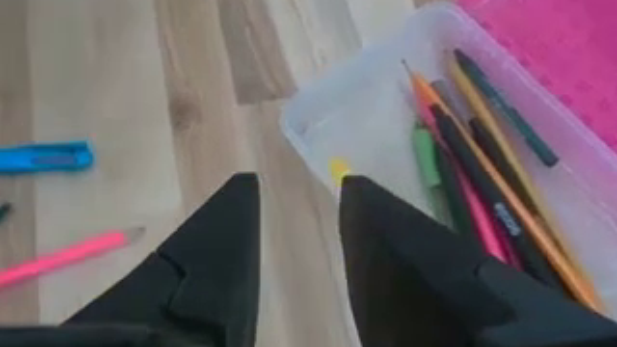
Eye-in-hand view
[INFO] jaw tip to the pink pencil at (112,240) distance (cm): 27
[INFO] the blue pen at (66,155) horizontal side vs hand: left
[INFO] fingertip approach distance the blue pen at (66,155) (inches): 10
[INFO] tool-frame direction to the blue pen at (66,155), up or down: down
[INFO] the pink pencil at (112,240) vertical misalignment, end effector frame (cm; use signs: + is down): 15
